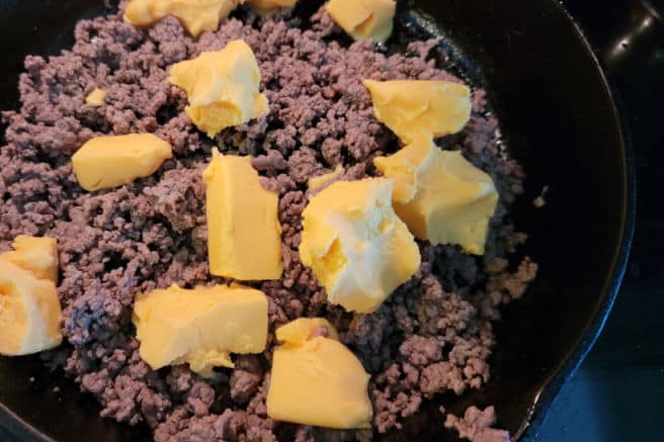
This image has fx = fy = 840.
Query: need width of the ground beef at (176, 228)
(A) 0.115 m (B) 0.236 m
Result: B
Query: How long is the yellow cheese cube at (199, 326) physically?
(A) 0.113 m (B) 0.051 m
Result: B
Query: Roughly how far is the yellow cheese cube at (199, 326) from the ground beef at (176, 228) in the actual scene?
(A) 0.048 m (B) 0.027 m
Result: A
